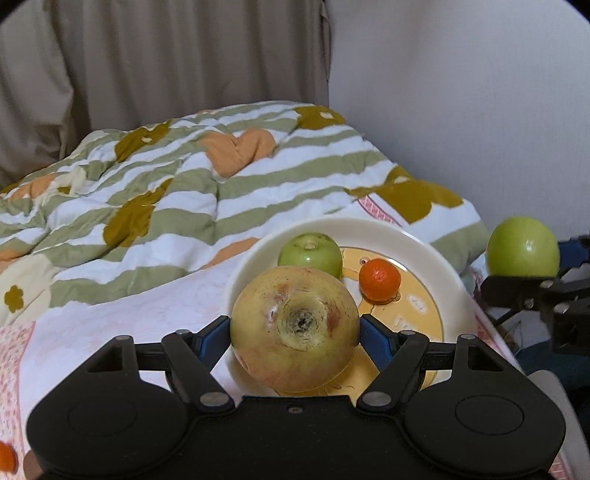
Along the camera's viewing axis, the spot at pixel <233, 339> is 5.1 inches out.
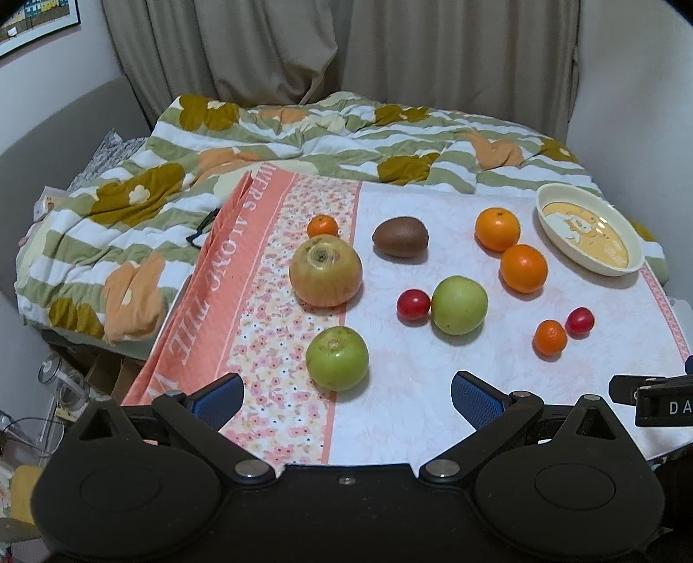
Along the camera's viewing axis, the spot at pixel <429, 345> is 11.8 inches out.
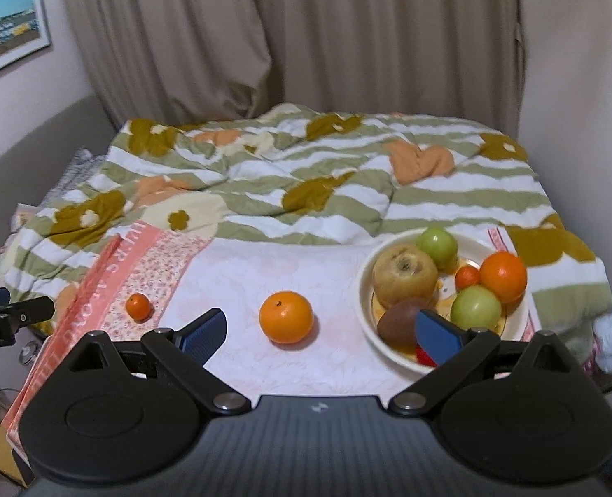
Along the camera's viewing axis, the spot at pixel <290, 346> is 12.9 inches out.
